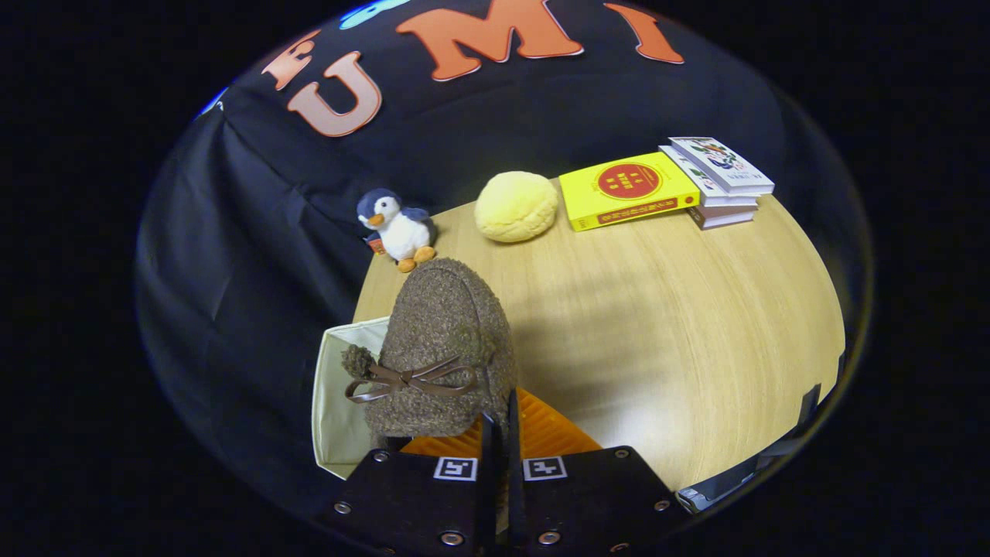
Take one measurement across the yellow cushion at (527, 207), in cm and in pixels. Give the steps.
Real size ≈ 16.2 cm
Opposite edges: (474, 207), (558, 207)
Apparent size = 558 - 474 = 84 px
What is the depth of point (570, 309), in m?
0.404
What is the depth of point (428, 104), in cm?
45.3
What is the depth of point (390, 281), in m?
0.617
